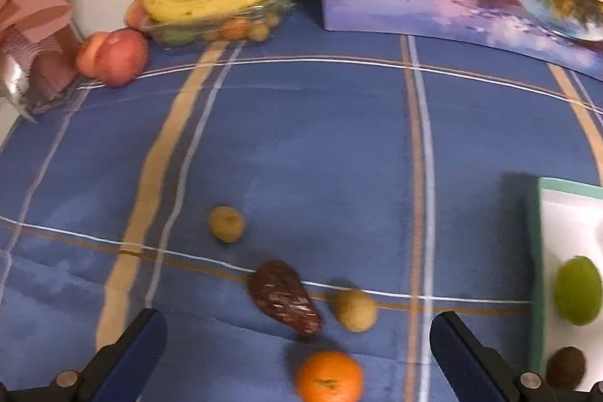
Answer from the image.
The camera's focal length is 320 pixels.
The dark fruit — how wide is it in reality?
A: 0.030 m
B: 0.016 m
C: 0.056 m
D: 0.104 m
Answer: A
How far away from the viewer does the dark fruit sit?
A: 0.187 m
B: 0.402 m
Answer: A
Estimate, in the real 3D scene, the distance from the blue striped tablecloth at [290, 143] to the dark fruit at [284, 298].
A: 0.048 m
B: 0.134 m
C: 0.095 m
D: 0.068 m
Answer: B
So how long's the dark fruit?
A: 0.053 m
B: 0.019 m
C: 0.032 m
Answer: A
